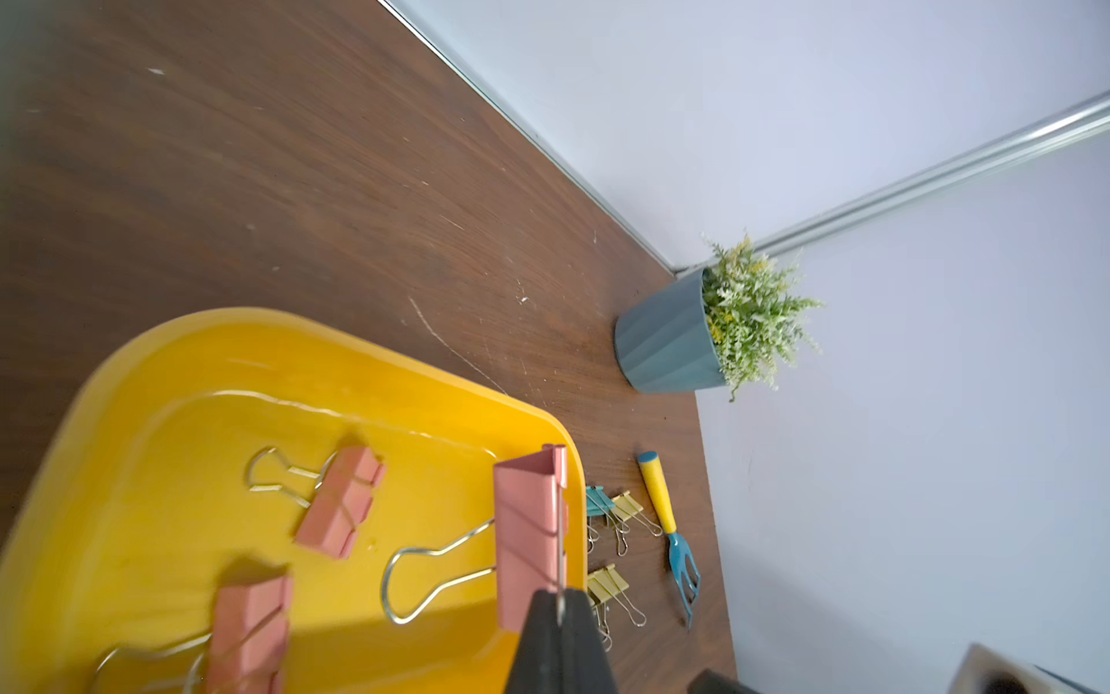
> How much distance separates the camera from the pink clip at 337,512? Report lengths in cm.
20.1 centimetres or so.
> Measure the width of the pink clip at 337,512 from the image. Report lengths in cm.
That'd be about 2.9 centimetres.
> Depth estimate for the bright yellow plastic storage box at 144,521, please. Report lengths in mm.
The bright yellow plastic storage box at 144,521 sits about 158 millimetres away.
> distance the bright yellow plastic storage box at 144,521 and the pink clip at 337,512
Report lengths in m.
~0.070 metres
